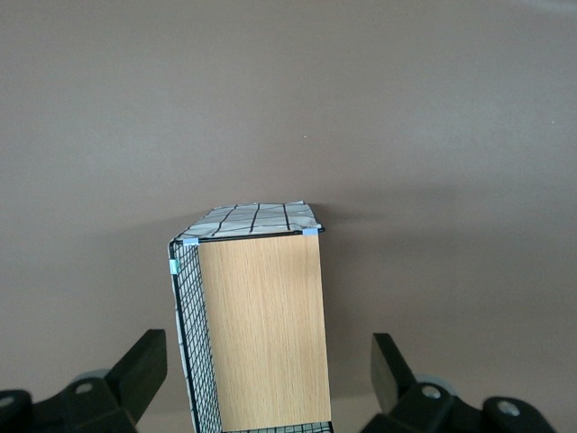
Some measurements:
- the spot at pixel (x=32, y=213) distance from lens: 54.4 centimeters
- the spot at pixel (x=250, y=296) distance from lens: 39.4 centimeters
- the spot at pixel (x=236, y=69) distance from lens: 52.1 centimeters
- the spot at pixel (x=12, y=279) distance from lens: 55.8 centimeters
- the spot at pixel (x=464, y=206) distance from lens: 55.8 centimeters
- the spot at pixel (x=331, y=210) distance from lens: 55.6 centimeters
